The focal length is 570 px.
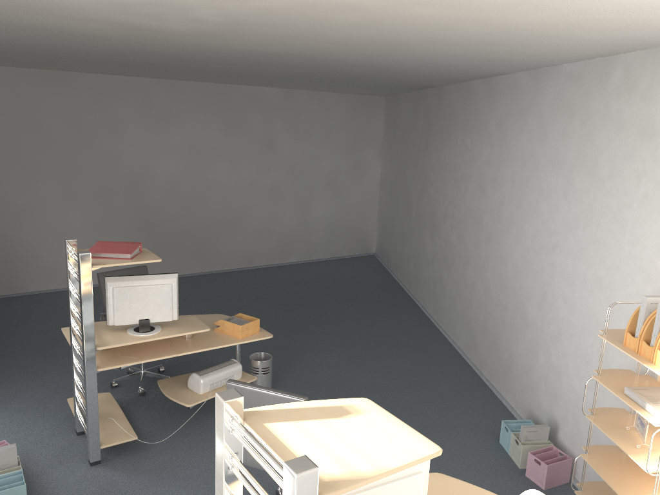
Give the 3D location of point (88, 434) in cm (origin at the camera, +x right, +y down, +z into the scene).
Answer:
(-171, 132, 404)

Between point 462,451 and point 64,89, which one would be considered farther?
point 64,89

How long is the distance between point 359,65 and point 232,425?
3.97 m

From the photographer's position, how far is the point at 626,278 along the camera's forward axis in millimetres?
3624

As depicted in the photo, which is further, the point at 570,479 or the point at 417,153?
the point at 417,153

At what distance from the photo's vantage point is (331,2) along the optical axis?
2.50 metres

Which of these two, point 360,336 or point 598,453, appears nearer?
point 598,453

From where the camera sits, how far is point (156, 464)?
13.6 feet

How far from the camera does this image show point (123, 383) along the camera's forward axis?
17.6 feet

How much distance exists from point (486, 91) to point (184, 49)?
10.1 feet

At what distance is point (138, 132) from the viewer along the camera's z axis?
27.0 ft

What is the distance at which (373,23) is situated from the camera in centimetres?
298

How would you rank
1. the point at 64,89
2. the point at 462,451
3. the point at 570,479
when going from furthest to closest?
1. the point at 64,89
2. the point at 462,451
3. the point at 570,479

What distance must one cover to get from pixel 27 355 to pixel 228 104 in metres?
4.76

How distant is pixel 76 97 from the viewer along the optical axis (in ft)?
25.2

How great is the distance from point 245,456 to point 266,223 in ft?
21.6

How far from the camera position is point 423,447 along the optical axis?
5.99 ft

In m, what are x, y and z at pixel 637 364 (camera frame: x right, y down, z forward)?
(1.89, 0.72, 3.51)

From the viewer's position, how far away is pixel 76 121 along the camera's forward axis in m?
7.76

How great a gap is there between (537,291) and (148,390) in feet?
11.7

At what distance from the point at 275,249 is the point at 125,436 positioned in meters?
5.87

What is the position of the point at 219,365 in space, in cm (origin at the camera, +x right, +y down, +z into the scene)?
(-93, 99, 483)

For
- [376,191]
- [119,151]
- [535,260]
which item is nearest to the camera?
[535,260]
